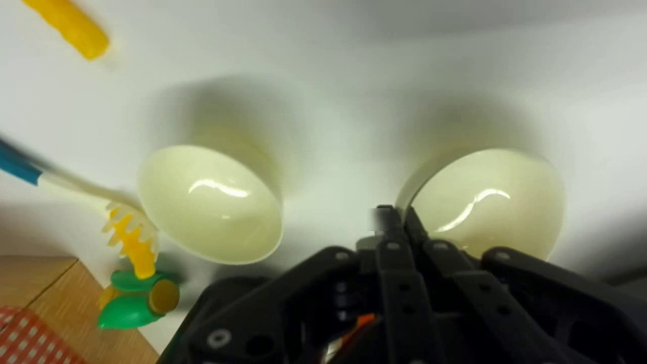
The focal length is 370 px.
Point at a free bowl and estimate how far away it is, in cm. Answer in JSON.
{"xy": [209, 202], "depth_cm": 24.1}
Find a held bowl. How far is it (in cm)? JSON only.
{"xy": [498, 202], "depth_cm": 18.7}
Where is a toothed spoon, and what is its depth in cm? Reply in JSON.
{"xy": [75, 192], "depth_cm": 26.1}
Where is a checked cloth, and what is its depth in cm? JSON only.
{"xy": [36, 338], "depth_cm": 29.0}
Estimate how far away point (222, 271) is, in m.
0.296
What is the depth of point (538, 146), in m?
0.177
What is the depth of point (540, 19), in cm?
14.4
